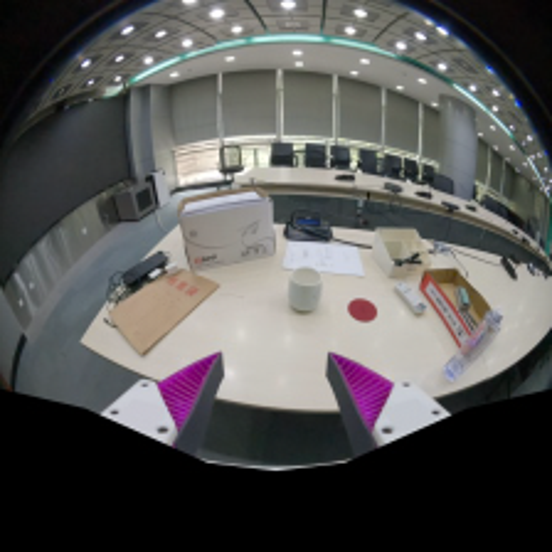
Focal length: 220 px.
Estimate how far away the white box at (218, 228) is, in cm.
73.9
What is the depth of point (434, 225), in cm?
253.9
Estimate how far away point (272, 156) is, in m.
4.297
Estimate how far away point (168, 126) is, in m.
3.675
